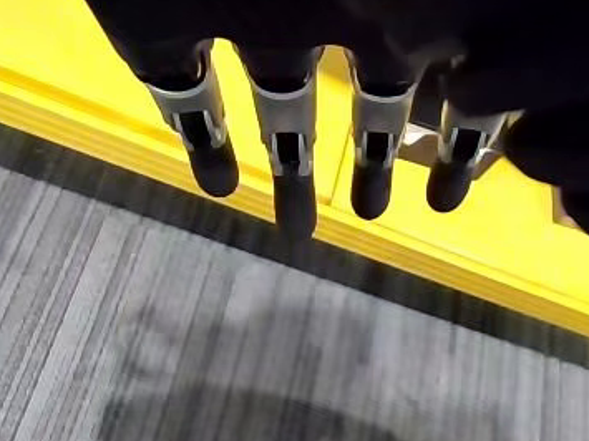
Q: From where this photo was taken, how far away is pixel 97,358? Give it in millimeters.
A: 559 mm
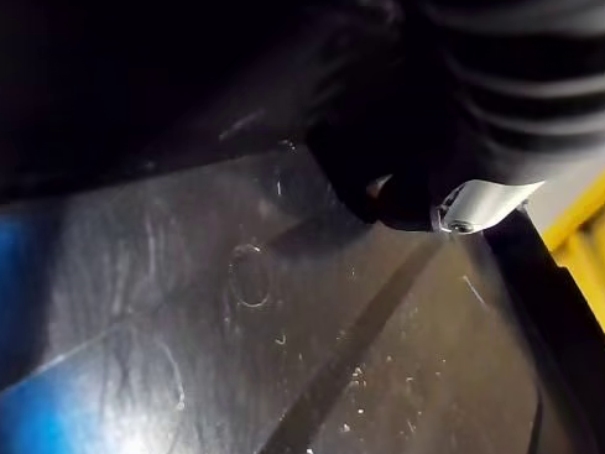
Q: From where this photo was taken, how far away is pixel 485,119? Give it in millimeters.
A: 72 mm
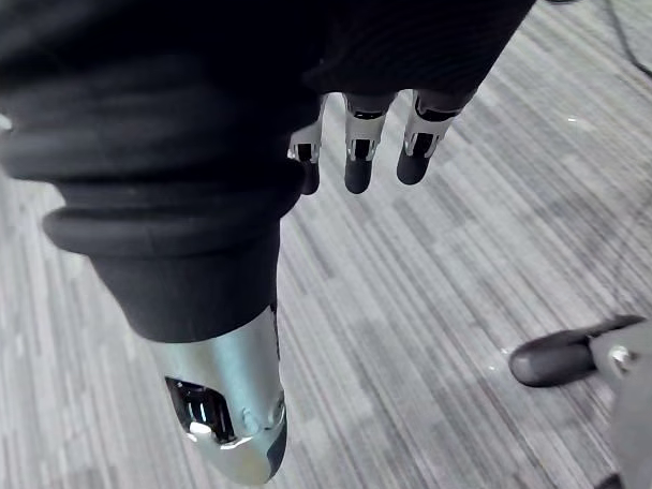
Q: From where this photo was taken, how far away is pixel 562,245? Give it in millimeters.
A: 585 mm
